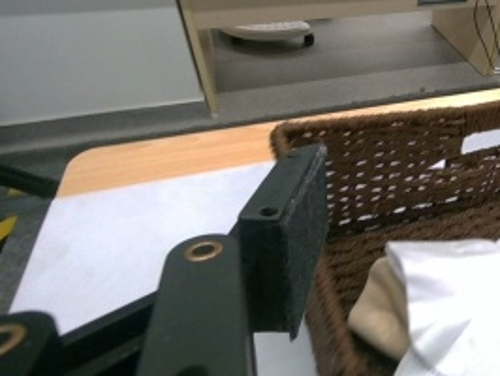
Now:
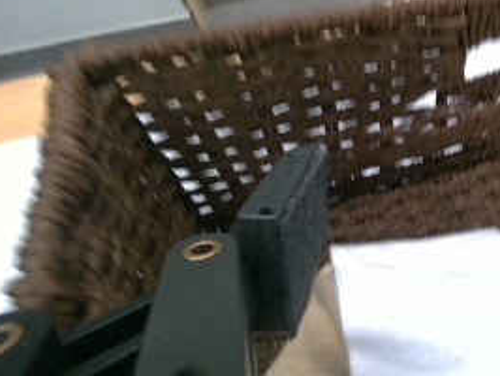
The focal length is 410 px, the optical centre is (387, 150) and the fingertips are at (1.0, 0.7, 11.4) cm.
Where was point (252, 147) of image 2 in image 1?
[340, 185]
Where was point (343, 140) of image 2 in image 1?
[390, 185]
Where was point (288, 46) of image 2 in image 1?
[375, 128]
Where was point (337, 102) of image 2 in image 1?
[391, 162]
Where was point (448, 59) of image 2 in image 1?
[453, 141]
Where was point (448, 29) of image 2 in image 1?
[454, 125]
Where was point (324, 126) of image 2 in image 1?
[382, 176]
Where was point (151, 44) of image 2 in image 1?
[315, 123]
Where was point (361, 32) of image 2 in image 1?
[411, 124]
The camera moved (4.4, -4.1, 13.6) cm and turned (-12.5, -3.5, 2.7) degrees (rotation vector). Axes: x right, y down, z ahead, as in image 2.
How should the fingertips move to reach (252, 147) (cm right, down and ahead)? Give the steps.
Same point in image 1: (340, 185)
Lens distortion: small
Corrected for the turn = (340, 185) rotated by (12.5, 3.5, -2.7) degrees = (365, 97)
Disparity in x = 365 - 252 = 113 px
Pixels from centre = 365 - 387 = -22 px
Depth = (focal length × move right - pixels from centre × move ahead) / disparity = (410 × 4.4 - (-22) × 13.6) / 113 = (1804 - (-299.2)) / 113 = 2103.2 / 113 = 18.6 cm
Right of the camera = (x - centre x) × depth / focal length = (252 - 387) × 18.6 / 410 = -6.1 cm
Down from the camera = (y - centre y) × depth / focal length = (147 - 150) × 18.6 / 410 = -0.1 cm
From the fingertips = (right, down, depth) - fingertips = (-6.1, -0.1, 18.6) - (1.0, 0.7, 11.4) = (-7.1, -0.8, 7.2) cm
Between the fingers? no
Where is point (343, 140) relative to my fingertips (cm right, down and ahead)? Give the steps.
Same point in image 1: (390, 185)
Lens distortion: small
Corrected for the turn = (390, 185) rotated by (12.5, 3.5, -2.7) degrees = (415, 94)
Disparity in x = 415 - 343 = 72 px
Pixels from centre = 415 - 387 = 28 px
Depth = (focal length × move right - pixels from centre × move ahead) / disparity = (410 × 4.4 - 28 × 13.6) / 72 = (1804 - 380.8) / 72 = 1423.2 / 72 = 19.8 cm
Right of the camera = (x - centre x) × depth / focal length = (343 - 387) × 19.8 / 410 = -2.1 cm
Down from the camera = (y - centre y) × depth / focal length = (140 - 150) × 19.8 / 410 = -0.5 cm
From the fingertips = (right, down, depth) - fingertips = (-2.1, -0.5, 19.8) - (1.0, 0.7, 11.4) = (-3.1, -1.2, 8.4) cm
Between the fingers? no
